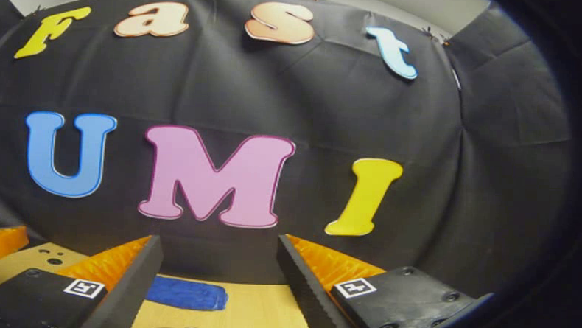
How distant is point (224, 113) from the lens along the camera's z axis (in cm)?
63.9

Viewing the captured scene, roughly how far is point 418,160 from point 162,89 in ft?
3.146

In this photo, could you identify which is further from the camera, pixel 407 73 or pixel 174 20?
pixel 407 73

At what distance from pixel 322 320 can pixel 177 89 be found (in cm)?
71.1

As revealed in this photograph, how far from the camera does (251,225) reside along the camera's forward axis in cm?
68.7

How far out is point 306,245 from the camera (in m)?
0.140

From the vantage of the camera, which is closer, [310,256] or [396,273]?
[396,273]

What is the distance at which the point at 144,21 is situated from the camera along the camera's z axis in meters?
0.523

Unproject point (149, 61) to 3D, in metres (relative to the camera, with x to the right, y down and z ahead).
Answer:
(-0.410, -0.363, 0.557)

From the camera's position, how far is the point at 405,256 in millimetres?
914

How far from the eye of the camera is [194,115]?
2.034 feet

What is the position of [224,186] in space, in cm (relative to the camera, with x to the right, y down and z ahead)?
(-18.9, 7.3, 65.1)

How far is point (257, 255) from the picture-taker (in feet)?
2.368

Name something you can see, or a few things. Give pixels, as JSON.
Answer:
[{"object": "folded blue towel", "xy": [187, 293]}]

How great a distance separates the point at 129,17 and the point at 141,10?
0.051 m

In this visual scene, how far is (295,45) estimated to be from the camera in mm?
686

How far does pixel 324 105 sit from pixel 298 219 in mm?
410

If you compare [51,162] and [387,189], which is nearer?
[51,162]
